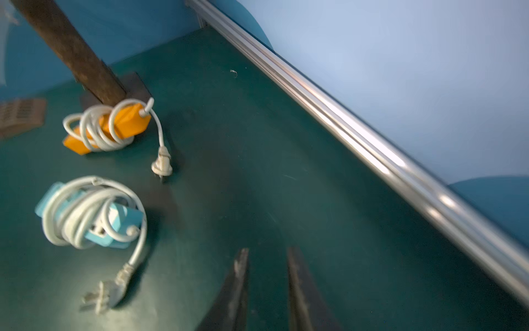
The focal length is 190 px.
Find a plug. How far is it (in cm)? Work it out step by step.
Position in the image: (103, 299)
Opposite edges: (102, 281), (120, 300)
Size in pixels = sqrt((120 - 102)**2 + (300 - 281)**2) = 26 px
Real size ~ 3.4 cm
Distance from the camera = focal length * real size / size in pixels = 190 * 3.4 / 26 = 24.8 cm
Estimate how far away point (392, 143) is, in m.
0.313
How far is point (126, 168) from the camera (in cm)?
37.5
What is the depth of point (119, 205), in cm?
26.9
